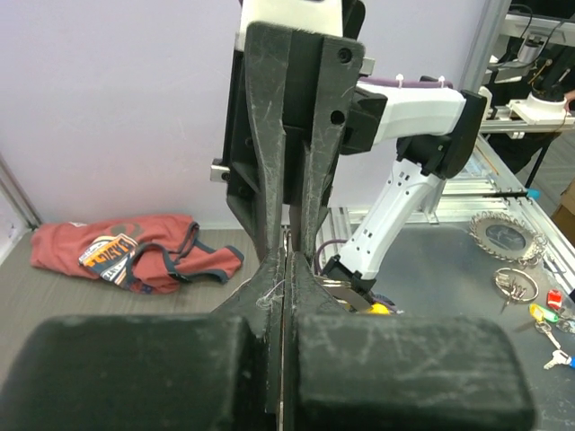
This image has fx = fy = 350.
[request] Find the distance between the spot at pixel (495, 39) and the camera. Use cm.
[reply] 63.3 cm
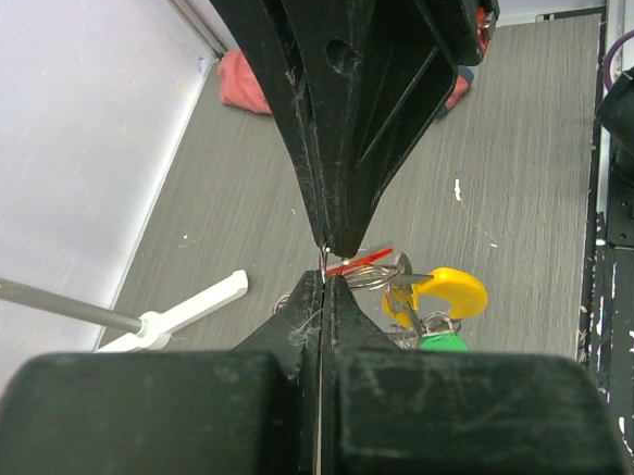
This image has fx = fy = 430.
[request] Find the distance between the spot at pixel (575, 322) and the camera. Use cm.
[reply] 44.5 cm
